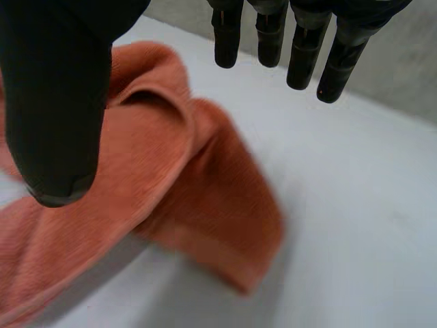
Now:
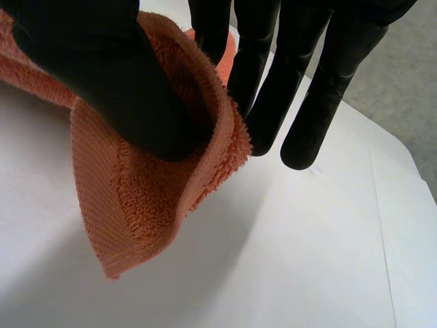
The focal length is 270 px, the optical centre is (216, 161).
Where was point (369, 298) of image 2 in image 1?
out of view
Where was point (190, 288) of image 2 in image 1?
out of view
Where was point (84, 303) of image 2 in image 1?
out of view
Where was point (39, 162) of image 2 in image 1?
[146, 299]
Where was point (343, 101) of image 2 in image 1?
[410, 116]
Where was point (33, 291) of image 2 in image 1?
out of view
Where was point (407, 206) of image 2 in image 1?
out of view
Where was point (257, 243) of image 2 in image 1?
out of view
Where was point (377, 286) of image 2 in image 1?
out of view
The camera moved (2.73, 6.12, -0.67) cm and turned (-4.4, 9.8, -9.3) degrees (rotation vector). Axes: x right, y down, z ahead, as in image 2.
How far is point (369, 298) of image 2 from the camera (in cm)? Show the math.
In image 1: out of view, so can't triangulate
Estimated depth ~ 21.4 cm
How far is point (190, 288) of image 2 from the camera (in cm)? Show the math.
In image 1: out of view, so can't triangulate
Estimated depth ~ 15.3 cm
